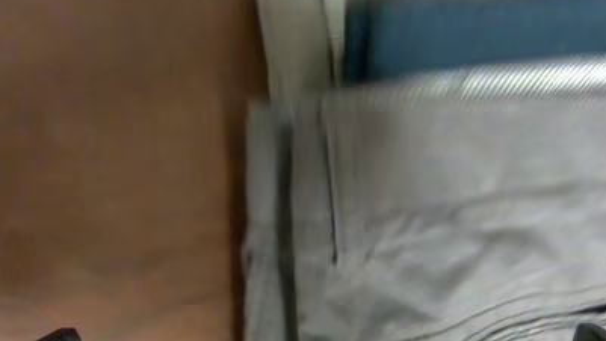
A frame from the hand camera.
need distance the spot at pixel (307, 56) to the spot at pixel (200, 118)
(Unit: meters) 0.044 m or so.
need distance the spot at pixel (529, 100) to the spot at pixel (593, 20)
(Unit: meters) 0.050 m or so.
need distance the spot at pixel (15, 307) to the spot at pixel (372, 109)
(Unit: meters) 0.122 m or so.
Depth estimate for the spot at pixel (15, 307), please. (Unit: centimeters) I'd say 14.2 cm.
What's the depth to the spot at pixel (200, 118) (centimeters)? The camera is 17.6 cm from the spot at pixel (200, 118).
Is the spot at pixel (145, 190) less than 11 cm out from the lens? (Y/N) N
